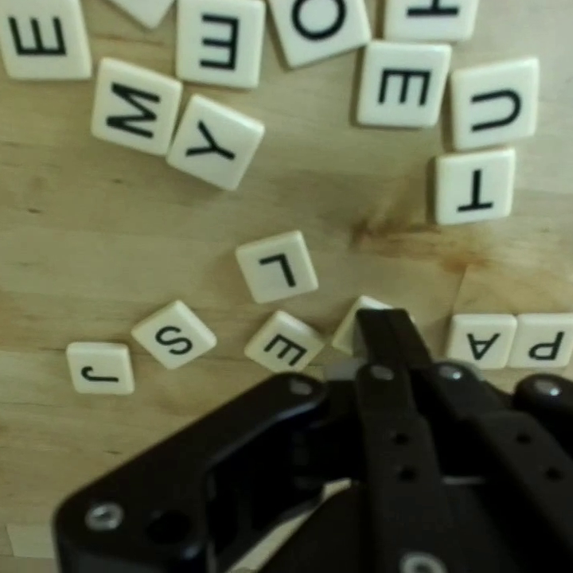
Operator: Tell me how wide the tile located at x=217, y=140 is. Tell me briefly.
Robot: The tile located at x=217, y=140 has a width of 1.9 centimetres.
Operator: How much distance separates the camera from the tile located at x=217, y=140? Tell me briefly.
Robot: Seen from the camera, the tile located at x=217, y=140 lies at a depth of 14.0 centimetres.
